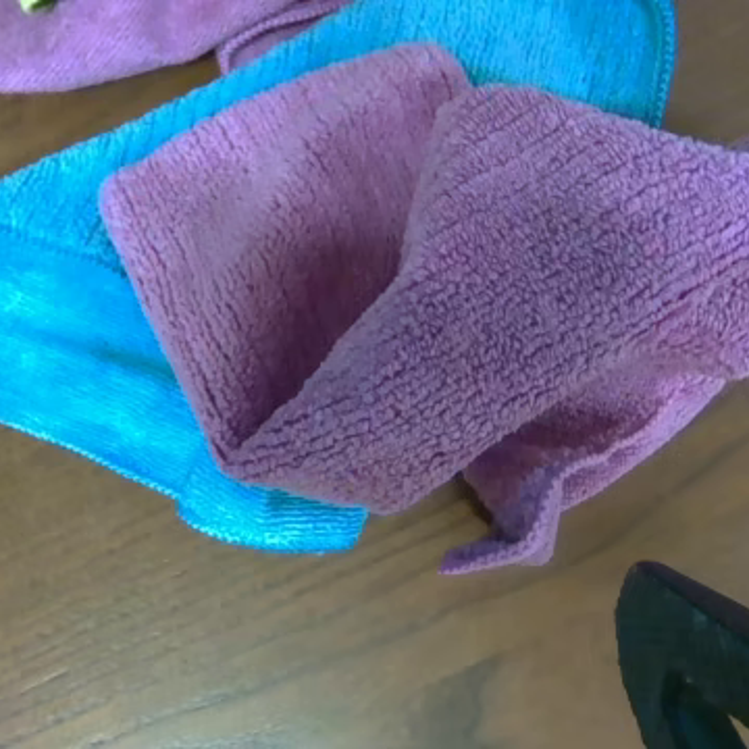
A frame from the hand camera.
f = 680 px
The mauve cloth at pixel x=469, y=290, length end to end in mm?

173 mm end to end.

Depth estimate for the purple cloth at pixel x=90, y=42, please. Use mm.

Estimated at 248 mm.

I'm wondering whether the mauve cloth at pixel x=469, y=290 is less wide than 200 mm.

yes

Work out which of the mauve cloth at pixel x=469, y=290 and the blue cloth at pixel x=11, y=325 is closer to the camera.

The mauve cloth, I think.

